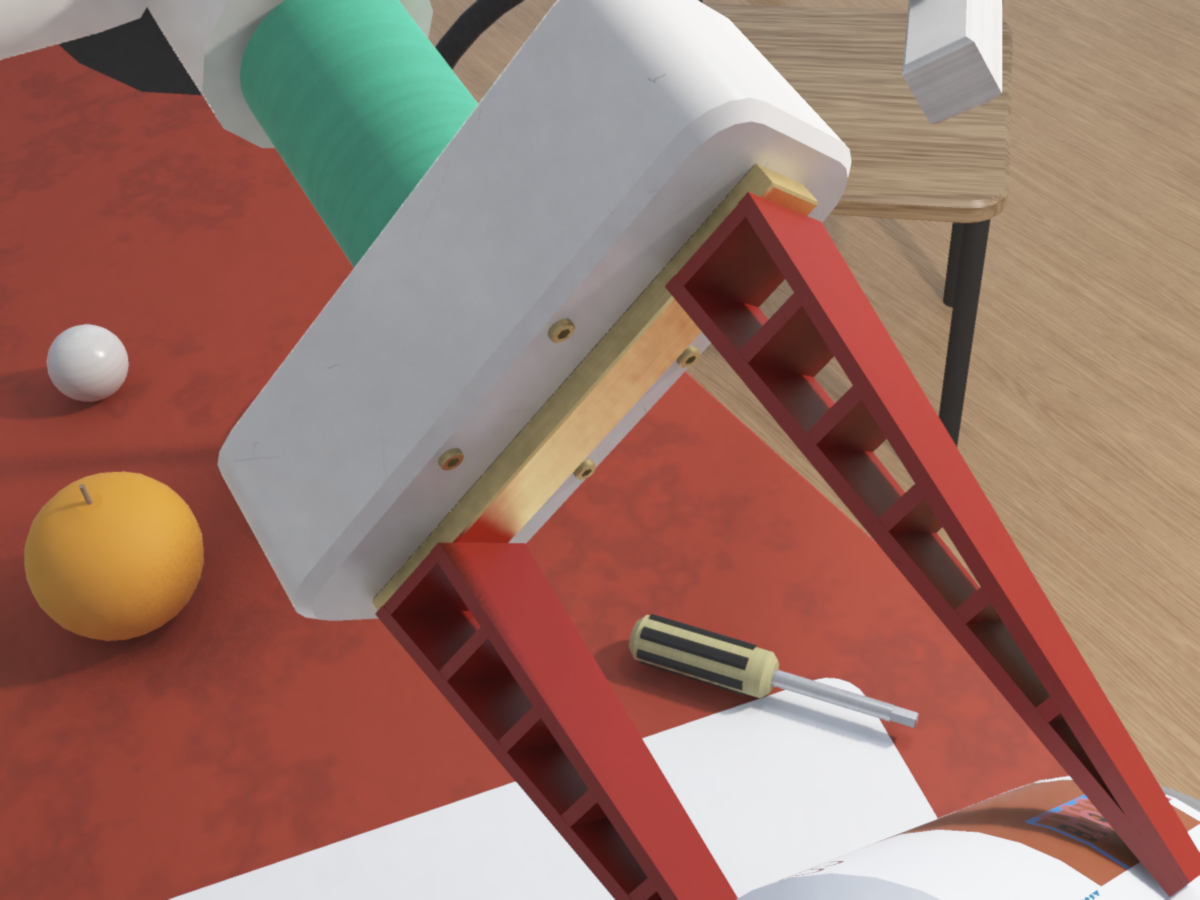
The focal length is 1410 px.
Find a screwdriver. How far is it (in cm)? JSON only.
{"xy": [739, 666], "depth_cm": 56.8}
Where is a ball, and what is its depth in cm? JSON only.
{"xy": [87, 363], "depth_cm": 71.4}
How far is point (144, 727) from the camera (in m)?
0.592
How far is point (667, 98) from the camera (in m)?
0.233
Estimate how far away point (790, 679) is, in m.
0.568
